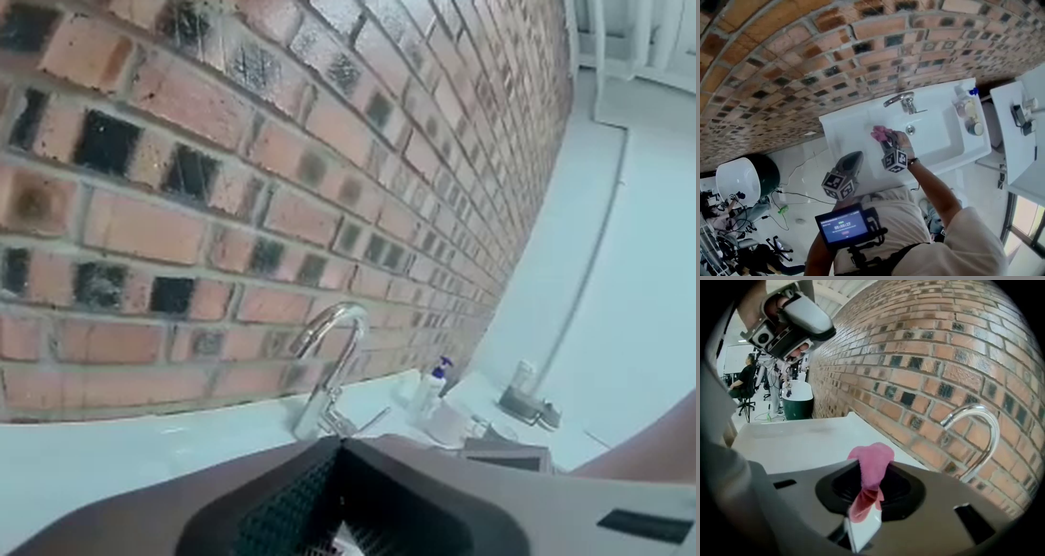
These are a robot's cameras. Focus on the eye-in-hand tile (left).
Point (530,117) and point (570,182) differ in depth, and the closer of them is point (530,117).
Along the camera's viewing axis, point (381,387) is 70.6 centimetres out.
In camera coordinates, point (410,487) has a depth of 6.4 centimetres.
